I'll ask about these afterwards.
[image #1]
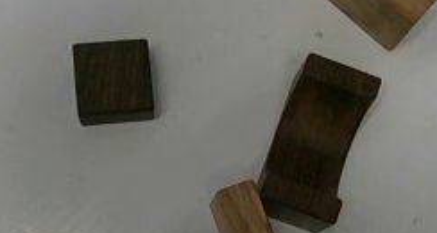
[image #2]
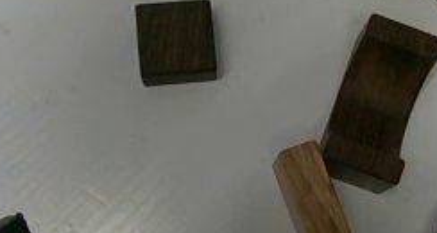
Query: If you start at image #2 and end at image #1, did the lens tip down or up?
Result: up
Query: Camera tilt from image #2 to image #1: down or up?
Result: up
